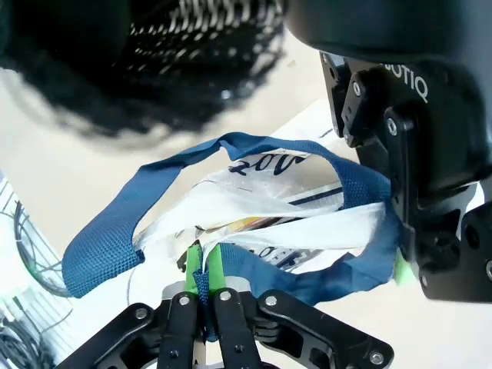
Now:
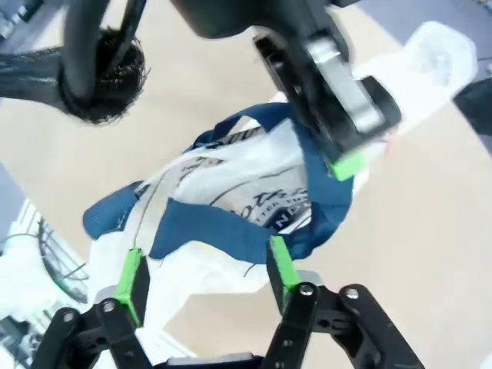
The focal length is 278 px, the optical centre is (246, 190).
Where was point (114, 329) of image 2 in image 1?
on the gripper
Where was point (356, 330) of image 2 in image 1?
on the gripper
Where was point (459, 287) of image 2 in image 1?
[451, 323]
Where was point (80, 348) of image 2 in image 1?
on the gripper
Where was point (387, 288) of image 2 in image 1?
[385, 317]
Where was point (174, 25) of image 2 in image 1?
out of view
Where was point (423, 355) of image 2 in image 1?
out of view
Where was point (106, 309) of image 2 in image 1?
on the gripper
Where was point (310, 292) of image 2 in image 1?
on the gripper
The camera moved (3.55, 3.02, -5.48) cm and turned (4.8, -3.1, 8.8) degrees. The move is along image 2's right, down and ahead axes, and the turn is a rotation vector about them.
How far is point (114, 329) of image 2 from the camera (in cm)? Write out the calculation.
Match in image 1: it moves with the camera, so can't triangulate
Estimated depth ≈ 8.0 cm
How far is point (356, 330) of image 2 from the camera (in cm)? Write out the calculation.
Match in image 1: it moves with the camera, so can't triangulate
Estimated depth ≈ 8.9 cm
